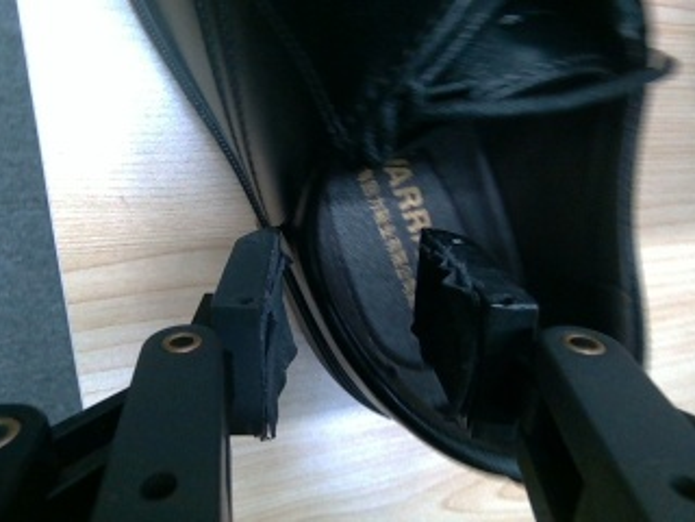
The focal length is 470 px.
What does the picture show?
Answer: A black two-fingered gripper is positioned over a dark lace-up shoe on a light wood-grain surface, with one finger inside the shoe's opening and the other outside.
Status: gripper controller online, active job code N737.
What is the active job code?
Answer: The active job code is N737.
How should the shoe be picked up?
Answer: Close the fingers gently on the wall of the shoe's opening, keeping clear of the laces, and lift slowly.
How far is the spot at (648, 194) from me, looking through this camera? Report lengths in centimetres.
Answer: 22.7 cm.
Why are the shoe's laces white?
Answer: They aren't white; the laces are black.
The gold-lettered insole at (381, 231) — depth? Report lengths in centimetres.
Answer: 14.5 cm.
